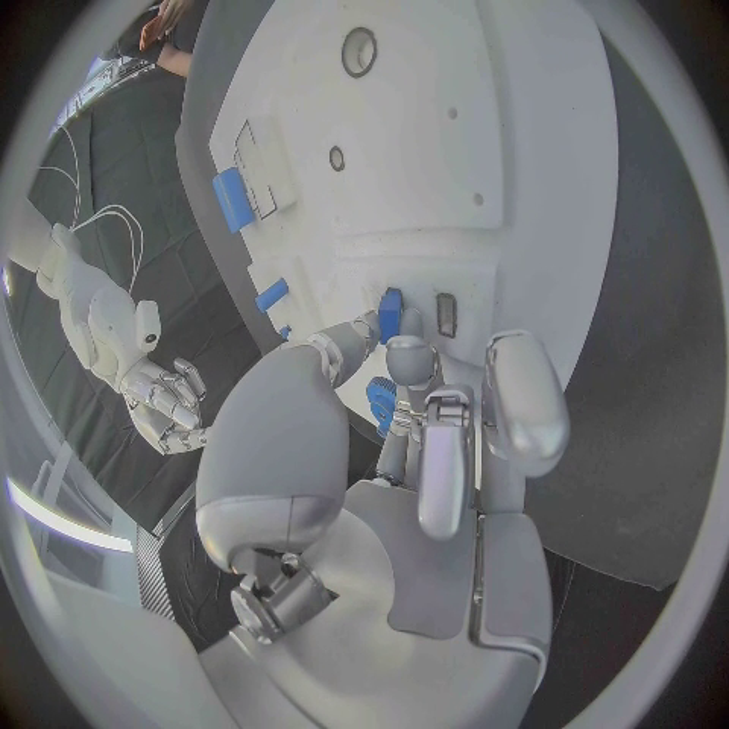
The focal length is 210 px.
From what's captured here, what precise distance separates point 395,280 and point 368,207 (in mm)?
40

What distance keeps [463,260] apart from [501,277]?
2.0cm

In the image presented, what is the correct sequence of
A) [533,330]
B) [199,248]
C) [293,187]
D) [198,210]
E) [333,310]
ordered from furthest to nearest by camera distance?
1. [199,248]
2. [198,210]
3. [333,310]
4. [293,187]
5. [533,330]

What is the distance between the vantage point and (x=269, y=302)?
0.675 ft

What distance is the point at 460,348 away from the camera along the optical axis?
0.117 meters

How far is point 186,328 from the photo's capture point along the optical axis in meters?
0.765

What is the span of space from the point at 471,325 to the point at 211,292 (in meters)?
1.147

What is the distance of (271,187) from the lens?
13.3cm

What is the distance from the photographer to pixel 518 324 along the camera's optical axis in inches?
3.52

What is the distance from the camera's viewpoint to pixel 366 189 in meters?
0.101

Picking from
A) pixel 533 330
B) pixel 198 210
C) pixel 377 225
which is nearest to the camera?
pixel 533 330

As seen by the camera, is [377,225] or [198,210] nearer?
[377,225]

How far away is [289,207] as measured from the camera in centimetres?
16.0

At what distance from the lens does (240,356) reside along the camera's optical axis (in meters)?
1.077

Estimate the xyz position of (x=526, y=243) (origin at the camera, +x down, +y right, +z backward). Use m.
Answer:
(-0.042, 0.070, -0.068)

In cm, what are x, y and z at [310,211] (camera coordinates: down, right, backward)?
(-9.9, -4.5, -14.6)

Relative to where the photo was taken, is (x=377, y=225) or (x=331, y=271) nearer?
(x=377, y=225)

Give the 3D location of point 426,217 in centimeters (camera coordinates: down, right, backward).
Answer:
(-5.8, 2.9, -9.0)

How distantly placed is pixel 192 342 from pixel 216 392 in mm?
273

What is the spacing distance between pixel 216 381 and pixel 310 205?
115.6 cm

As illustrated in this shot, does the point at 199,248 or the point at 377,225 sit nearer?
the point at 377,225

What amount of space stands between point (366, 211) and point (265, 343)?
1.675 feet

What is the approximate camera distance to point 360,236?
13.0 cm
